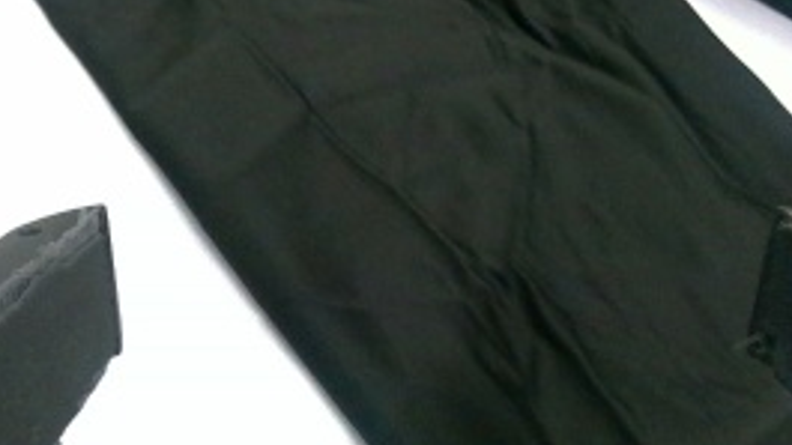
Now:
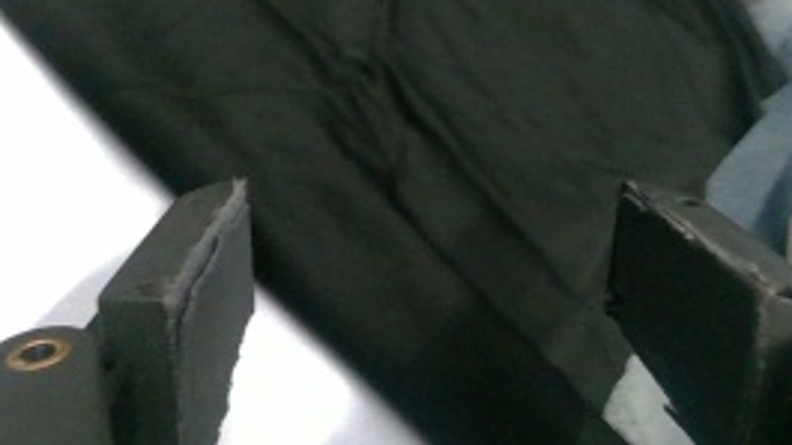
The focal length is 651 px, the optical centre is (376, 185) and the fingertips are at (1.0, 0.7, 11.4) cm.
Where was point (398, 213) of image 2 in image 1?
[531, 430]
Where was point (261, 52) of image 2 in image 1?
[412, 263]
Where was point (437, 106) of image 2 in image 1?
[565, 316]
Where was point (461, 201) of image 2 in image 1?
[588, 417]
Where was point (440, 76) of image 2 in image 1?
[568, 285]
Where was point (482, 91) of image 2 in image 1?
[607, 301]
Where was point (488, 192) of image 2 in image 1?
[613, 407]
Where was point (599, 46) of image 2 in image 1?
[717, 255]
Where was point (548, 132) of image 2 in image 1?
[669, 345]
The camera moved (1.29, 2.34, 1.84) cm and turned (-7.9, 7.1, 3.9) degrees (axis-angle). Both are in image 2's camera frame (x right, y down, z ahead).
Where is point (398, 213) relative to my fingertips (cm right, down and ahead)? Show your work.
Match in image 1: (531, 430)
Lens distortion: small
With the camera's turn undone = (531, 430) rotated by (7.9, -7.1, -3.9) degrees = (456, 320)
Parallax in y = 320 - 213 = 107 px
Pixels from centre = 320 - 185 = 135 px
Depth = (focal length × move down - pixels from centre × move ahead) / parallax = (651 × 2.34 - 135 × 1.84) / 107 = (1523.34 - 248.4) / 107 = 1274.94 / 107 = 11.9 cm
Right of the camera = (x - centre x) × depth / focal length = (398 - 376) × 11.9 / 651 = 0.4 cm
Down from the camera = (y - centre y) × depth / focal length = (213 - 185) × 11.9 / 651 = 0.5 cm
From the fingertips = (right, down, depth) - fingertips = (0.4, 0.5, 11.9) - (1.0, 0.7, 11.4) = (-0.6, -0.2, 0.5) cm
Between the fingers? maybe
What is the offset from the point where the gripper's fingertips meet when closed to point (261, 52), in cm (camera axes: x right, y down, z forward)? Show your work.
Match in image 1: (412, 263)
Lens distortion: small
With the camera's turn undone = (412, 263) rotated by (7.9, -7.1, -3.9) degrees = (333, 173)
Parallax in y = 173 - 52 = 121 px
Pixels from centre = 173 - 185 = -12 px
Depth = (focal length × move down - pixels from centre × move ahead) / parallax = (651 × 2.34 - (-12) × 1.84) / 121 = (1523.34 - (-22.08)) / 121 = 1545.42 / 121 = 12.8 cm
Right of the camera = (x - centre x) × depth / focal length = (261 - 376) × 12.8 / 651 = -2.3 cm
Down from the camera = (y - centre y) × depth / focal length = (52 - 185) × 12.8 / 651 = -2.6 cm
From the fingertips = (right, down, depth) - fingertips = (-2.3, -2.6, 12.8) - (1.0, 0.7, 11.4) = (-3.3, -3.3, 1.4) cm
Between the fingers? no
